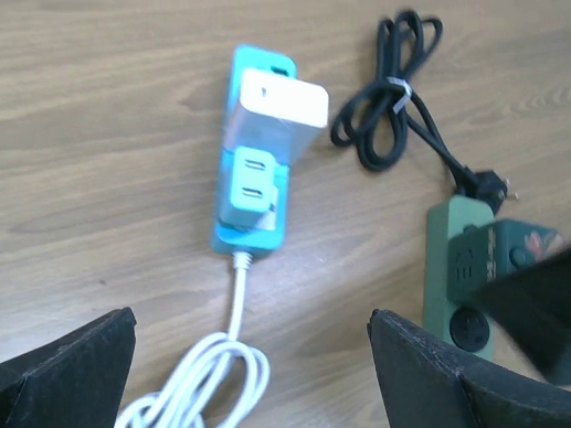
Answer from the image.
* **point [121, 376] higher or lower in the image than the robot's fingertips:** Lower.
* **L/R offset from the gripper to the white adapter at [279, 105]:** 1.3 cm right.
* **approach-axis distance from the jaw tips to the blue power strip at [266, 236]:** 12.9 cm.
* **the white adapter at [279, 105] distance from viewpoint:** 26.3 cm.
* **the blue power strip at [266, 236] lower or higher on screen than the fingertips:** Higher.
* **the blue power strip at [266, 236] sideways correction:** 0.5 cm right.
